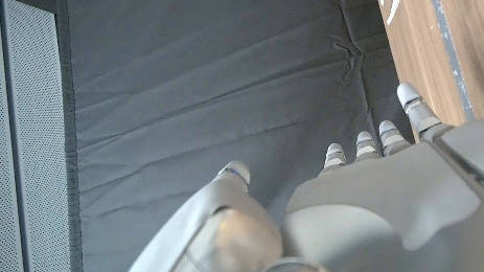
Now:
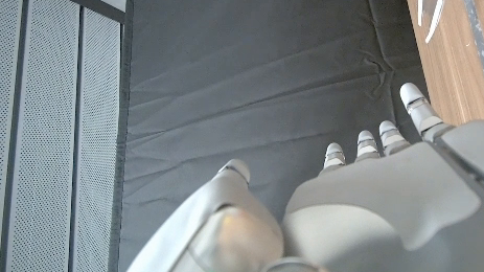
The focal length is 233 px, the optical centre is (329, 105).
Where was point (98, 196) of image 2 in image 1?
[52, 210]
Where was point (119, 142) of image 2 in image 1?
[69, 151]
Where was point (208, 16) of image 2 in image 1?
[160, 3]
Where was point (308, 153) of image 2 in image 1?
[283, 143]
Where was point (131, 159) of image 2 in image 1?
[85, 168]
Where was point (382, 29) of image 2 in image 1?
[349, 12]
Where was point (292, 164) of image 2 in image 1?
[266, 156]
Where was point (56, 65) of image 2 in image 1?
out of view
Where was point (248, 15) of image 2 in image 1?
[205, 1]
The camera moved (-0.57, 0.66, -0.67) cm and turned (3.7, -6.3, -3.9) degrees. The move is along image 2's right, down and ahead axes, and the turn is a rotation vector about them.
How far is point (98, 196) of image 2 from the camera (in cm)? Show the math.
Match in image 1: (52, 210)
Lens distortion: small, but non-square pixels can throw off triangulation
Estimated depth ~ 110.0 cm
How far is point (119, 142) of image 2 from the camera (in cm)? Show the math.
Match in image 1: (69, 151)
Lens distortion: small
Corrected for the turn = (69, 151) rotated by (-3.7, 6.3, 3.9) degrees = (115, 146)
Disparity in x = 115 - 119 = -4 px, too small to triangulate
Estimated depth ~ 67.6 cm
